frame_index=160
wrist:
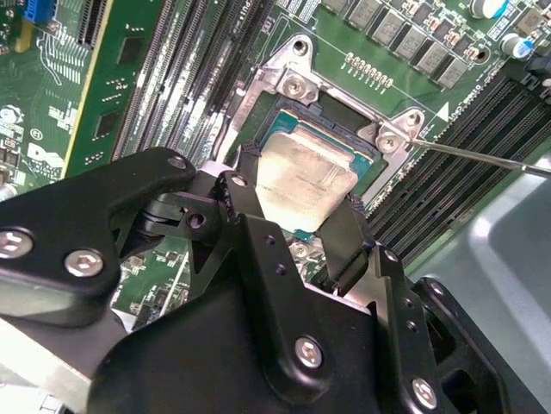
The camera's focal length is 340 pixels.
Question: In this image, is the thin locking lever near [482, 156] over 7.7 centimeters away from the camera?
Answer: Yep

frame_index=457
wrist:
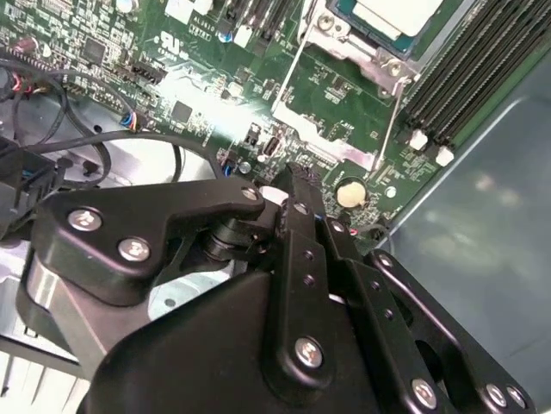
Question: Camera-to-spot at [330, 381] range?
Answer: About 6.0 centimeters

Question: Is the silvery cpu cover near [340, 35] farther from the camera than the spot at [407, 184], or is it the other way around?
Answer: The spot at [407, 184]

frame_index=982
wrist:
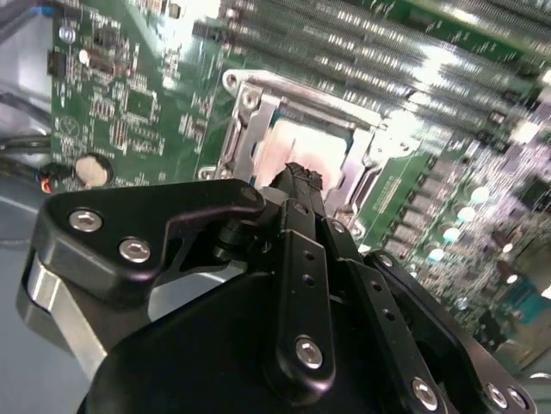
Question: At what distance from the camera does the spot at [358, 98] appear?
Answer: About 16.6 centimeters

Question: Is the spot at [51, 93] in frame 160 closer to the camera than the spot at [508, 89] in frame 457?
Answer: Yep

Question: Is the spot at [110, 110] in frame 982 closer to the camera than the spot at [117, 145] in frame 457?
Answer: Yep

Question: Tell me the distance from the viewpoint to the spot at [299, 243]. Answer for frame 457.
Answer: About 9.5 centimeters

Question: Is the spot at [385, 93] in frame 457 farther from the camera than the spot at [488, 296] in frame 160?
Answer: Yep

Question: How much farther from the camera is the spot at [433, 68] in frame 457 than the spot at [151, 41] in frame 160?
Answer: 6.9 centimeters

